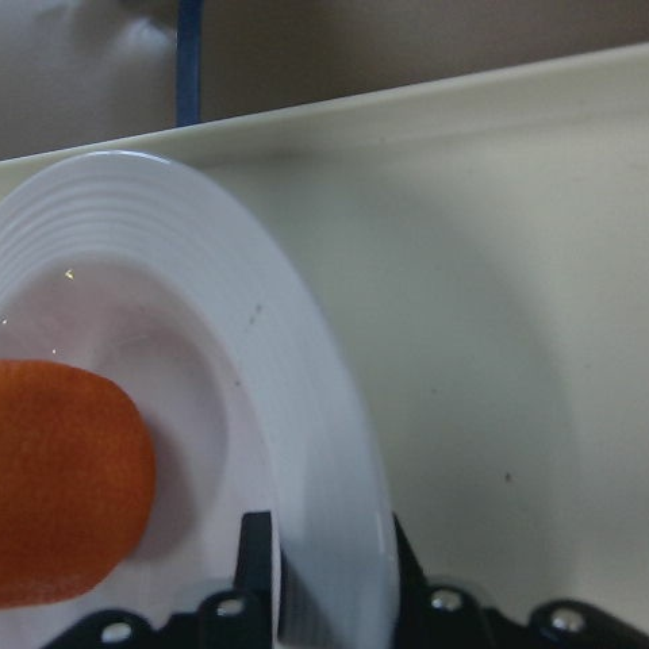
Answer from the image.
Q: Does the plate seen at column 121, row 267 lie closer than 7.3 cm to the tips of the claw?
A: No.
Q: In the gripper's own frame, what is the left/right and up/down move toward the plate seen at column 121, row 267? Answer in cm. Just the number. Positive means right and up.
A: [-5.4, +7.2]
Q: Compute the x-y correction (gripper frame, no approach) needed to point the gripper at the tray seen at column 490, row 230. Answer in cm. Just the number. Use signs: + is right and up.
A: [+4.5, +8.1]
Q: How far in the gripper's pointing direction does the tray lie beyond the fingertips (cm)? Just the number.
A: 1.3
